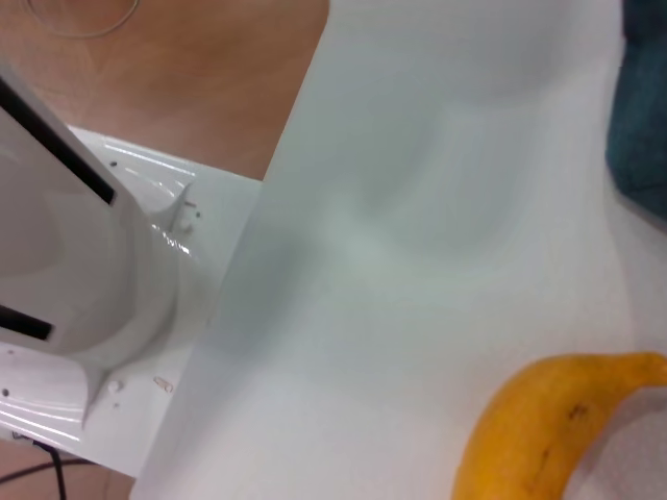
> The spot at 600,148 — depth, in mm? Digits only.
290
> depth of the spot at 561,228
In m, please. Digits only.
0.281
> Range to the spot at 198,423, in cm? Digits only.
26.2
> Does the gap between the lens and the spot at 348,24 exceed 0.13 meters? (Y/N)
Y
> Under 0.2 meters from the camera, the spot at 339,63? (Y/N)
N
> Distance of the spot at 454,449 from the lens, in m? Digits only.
0.259
